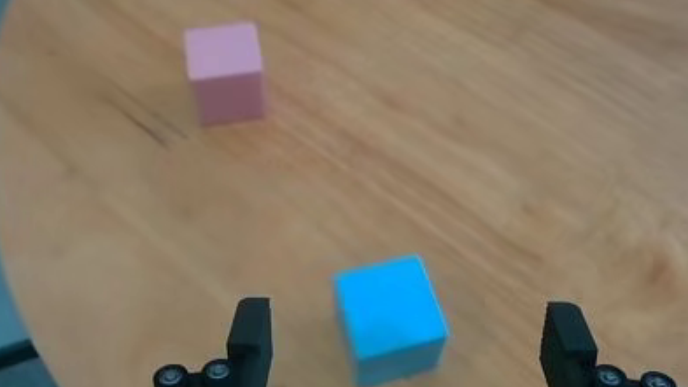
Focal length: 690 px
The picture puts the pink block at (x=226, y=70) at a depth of 281 mm.
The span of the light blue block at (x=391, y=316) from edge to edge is 32 mm.
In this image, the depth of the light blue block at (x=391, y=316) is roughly 217 mm.
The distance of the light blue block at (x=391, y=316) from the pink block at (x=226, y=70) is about 124 mm.
